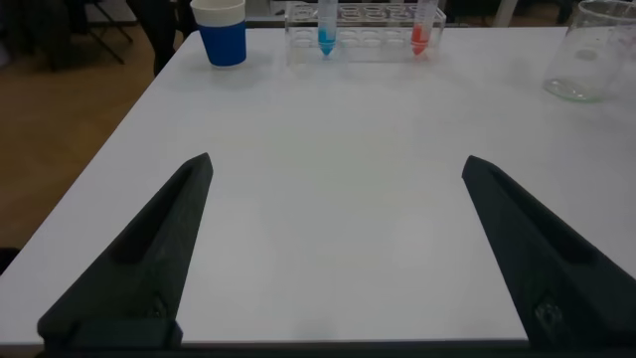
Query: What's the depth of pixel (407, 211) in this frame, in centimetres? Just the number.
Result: 29.1
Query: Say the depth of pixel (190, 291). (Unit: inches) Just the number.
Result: 9.3
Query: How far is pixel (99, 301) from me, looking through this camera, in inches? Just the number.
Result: 2.8
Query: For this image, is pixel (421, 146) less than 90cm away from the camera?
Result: yes
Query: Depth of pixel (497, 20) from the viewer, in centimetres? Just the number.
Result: 173.3
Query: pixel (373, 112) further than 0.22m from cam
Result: yes
